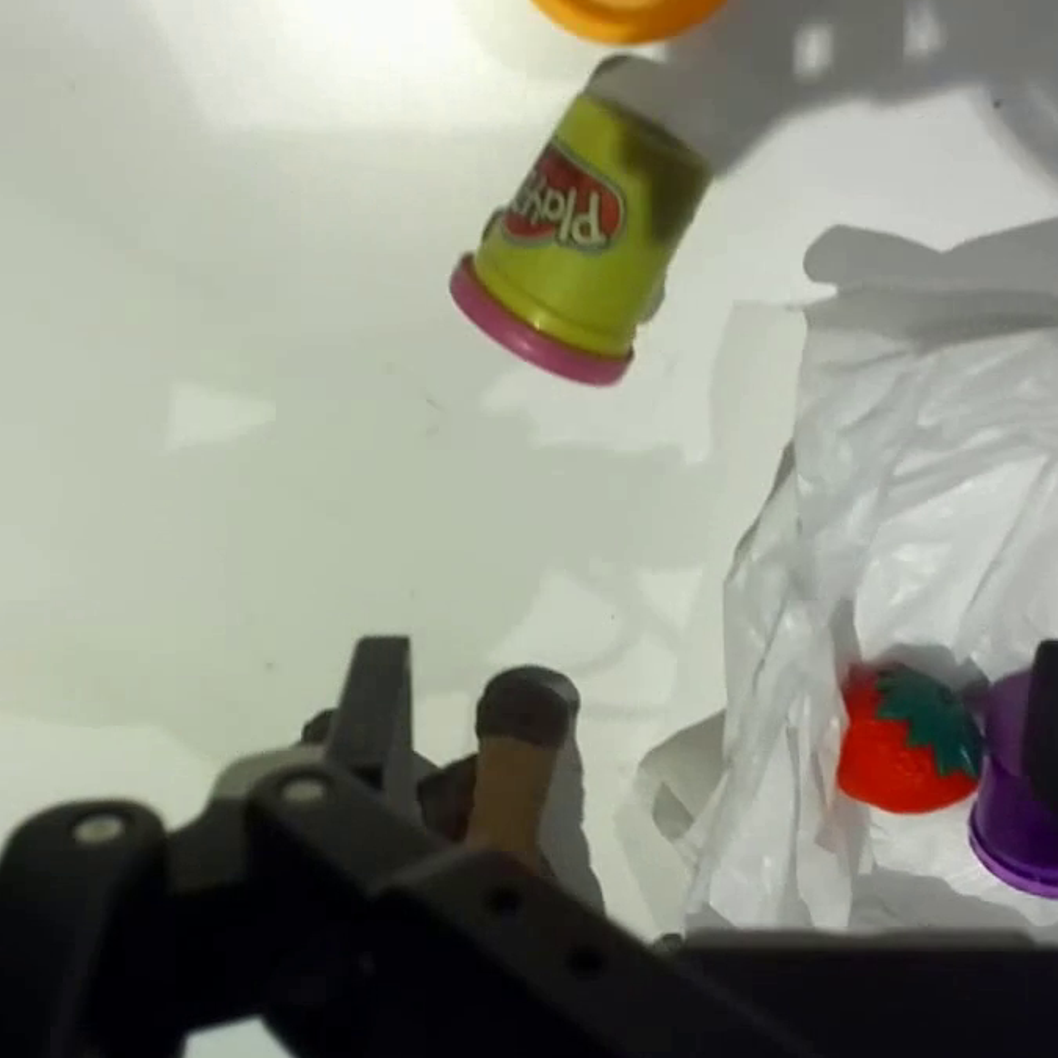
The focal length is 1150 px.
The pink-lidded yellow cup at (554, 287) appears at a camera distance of 26.8cm.
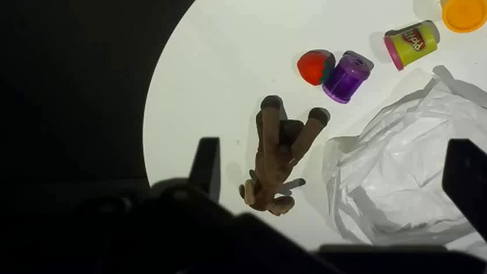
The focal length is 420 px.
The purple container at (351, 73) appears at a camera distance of 57.9cm.
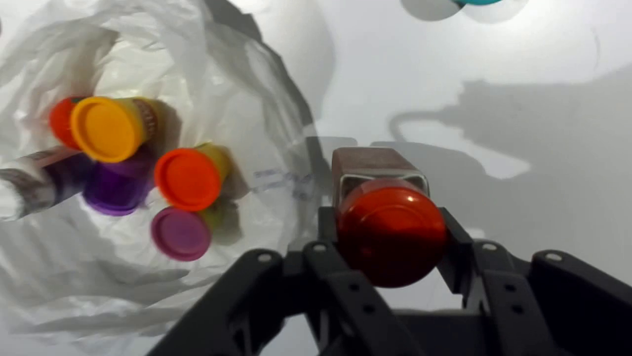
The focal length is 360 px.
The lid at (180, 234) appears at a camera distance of 30.5cm.
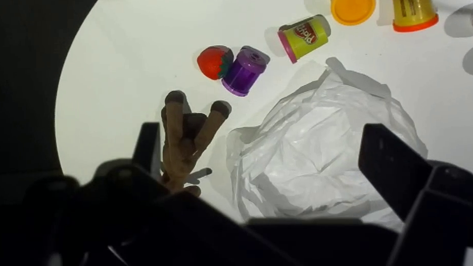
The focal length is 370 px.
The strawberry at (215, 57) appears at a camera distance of 54.8cm.
